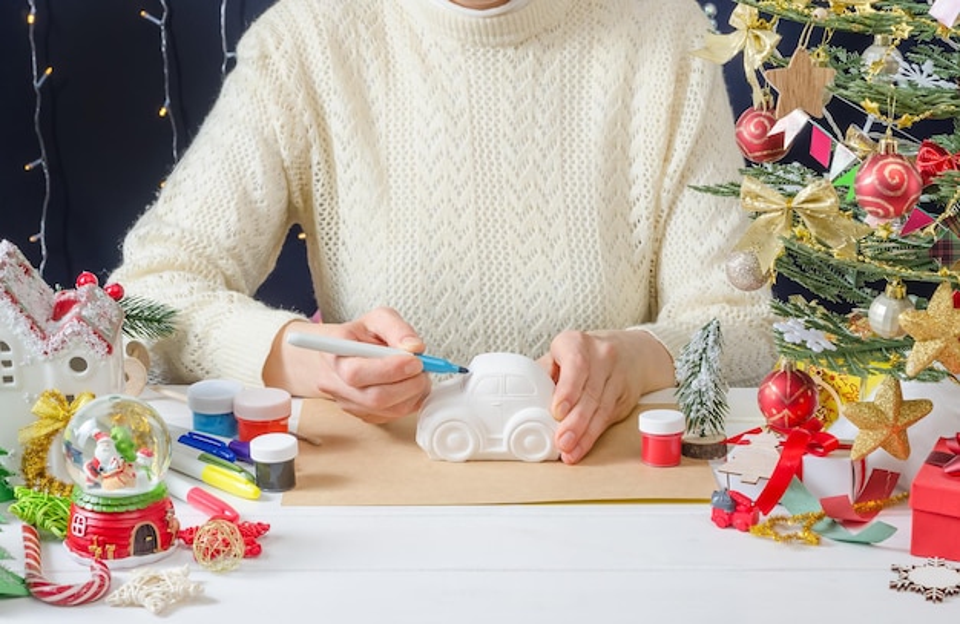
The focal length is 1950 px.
Q1. What's the actual width across the white plaster car figurine @ 491,413, in m? Roughly is fine.
A1. Around 0.1 m, I'd say.

Q2. Give the true size of the small green tree figurine @ 703,394 along its longest axis. Use m. Roughly is fine.
A2. I make the small green tree figurine @ 703,394 about 0.1 m.

Q3. 0.06 m of clearance, enough for the small green tree figurine @ 703,394? Answer yes or no.
A3. yes

Q4. Planning a pinch grasp: is the blue marker pen @ 368,351 narrower than the 0.02 m finger gap? Answer yes or no.
A4. yes

